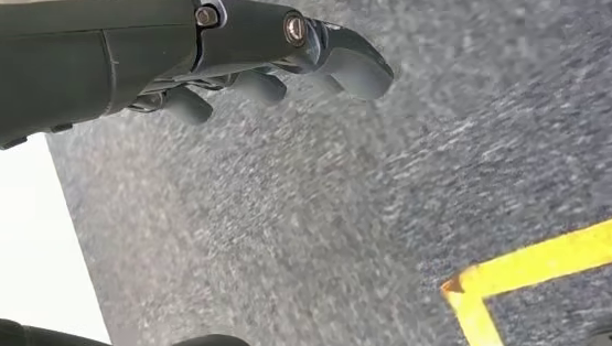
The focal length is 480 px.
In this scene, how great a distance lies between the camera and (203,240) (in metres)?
1.00

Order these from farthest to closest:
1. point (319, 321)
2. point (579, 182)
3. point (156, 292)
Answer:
point (156, 292)
point (319, 321)
point (579, 182)

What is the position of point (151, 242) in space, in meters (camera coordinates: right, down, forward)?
(-0.383, 0.173, 1.136)

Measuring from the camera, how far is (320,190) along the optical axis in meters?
0.79

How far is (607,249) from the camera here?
1.768 ft

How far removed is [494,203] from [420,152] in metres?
0.12

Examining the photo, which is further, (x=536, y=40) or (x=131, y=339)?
(x=131, y=339)

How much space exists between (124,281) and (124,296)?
0.159 feet

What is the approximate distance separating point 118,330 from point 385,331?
0.91m

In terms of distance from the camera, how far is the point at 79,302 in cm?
135.8

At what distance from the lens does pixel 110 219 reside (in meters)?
1.26

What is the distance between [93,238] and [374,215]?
0.98m

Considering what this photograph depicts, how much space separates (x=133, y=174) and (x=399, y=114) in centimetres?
73.5

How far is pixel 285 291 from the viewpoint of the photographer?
0.87m

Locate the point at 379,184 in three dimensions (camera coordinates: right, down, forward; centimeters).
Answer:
(10.7, 1.8, 71.7)

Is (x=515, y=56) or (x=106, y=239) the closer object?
(x=515, y=56)

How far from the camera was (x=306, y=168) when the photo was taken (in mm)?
802

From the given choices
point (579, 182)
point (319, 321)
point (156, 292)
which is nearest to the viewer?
point (579, 182)

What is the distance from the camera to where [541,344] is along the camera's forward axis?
1.933ft

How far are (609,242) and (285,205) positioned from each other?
473 mm

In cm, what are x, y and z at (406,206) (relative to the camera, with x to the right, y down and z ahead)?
(14.0, 4.9, 69.3)

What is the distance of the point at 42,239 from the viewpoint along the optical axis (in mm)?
1359
